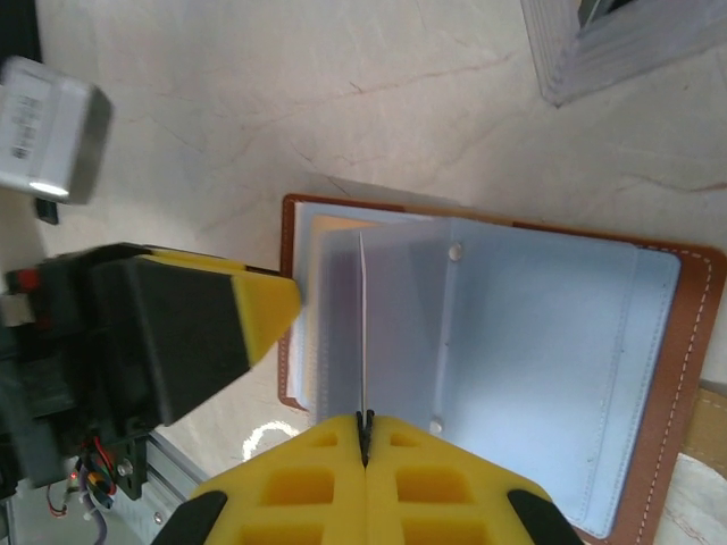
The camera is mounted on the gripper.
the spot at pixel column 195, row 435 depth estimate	12 inches.
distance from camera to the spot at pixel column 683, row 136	5 inches.
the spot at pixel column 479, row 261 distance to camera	6 inches.
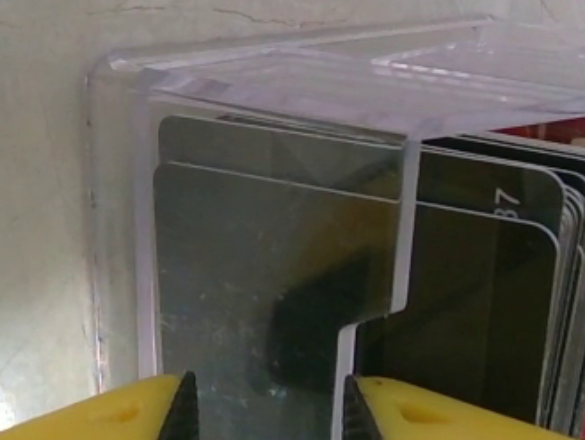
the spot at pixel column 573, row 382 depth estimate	4 inches.
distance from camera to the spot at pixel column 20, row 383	4 inches.
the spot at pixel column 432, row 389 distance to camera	4 inches.
